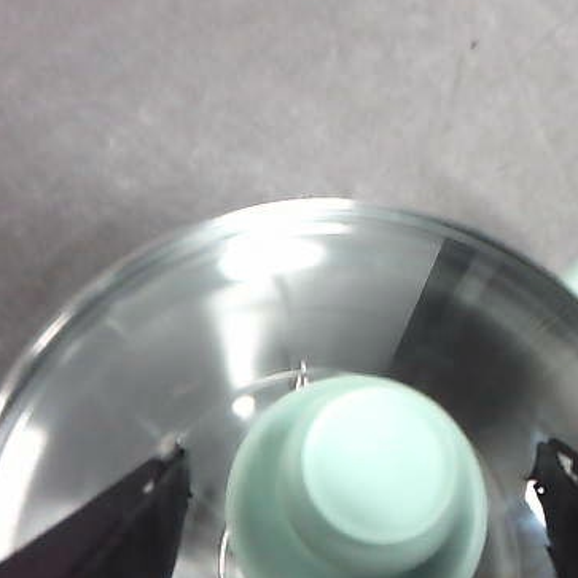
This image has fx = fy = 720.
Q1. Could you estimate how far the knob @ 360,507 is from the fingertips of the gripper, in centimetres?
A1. 0.8 centimetres

